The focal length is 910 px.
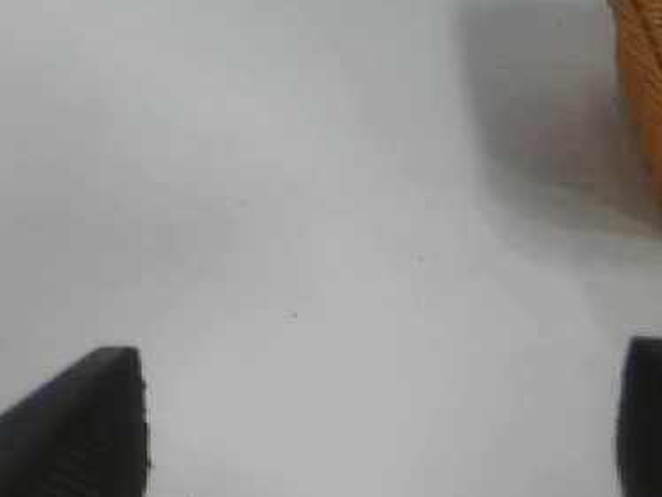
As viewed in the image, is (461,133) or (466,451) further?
(461,133)

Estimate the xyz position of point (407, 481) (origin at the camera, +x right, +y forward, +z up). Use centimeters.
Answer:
(3.2, 37.7, -9.5)

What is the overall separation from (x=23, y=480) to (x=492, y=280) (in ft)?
1.201

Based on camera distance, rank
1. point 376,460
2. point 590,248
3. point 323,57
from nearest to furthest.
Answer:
1. point 376,460
2. point 590,248
3. point 323,57

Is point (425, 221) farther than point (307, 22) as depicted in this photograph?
No

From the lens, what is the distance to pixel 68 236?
1.482 feet

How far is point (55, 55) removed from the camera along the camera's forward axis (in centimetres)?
53.0

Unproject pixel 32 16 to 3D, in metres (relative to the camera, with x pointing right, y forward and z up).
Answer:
(-0.175, 0.550, 0.137)

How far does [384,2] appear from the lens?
57.0 cm

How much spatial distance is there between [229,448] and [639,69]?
26.1 cm

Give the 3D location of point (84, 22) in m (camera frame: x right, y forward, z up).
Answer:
(-0.145, 0.550, 0.134)

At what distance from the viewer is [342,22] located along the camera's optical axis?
557 millimetres

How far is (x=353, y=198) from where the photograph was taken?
470 millimetres

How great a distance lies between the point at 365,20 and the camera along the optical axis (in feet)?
1.833

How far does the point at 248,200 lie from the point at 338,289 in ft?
0.233

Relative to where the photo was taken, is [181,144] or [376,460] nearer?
[376,460]

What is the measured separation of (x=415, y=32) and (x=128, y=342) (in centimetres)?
26.3

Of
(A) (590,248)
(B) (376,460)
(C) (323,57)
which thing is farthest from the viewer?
(C) (323,57)

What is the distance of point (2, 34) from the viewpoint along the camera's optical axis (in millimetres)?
541

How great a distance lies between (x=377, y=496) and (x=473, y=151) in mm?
203

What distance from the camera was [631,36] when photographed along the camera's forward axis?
1.457 ft

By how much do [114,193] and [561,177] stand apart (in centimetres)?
23.3

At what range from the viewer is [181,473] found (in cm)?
37.7
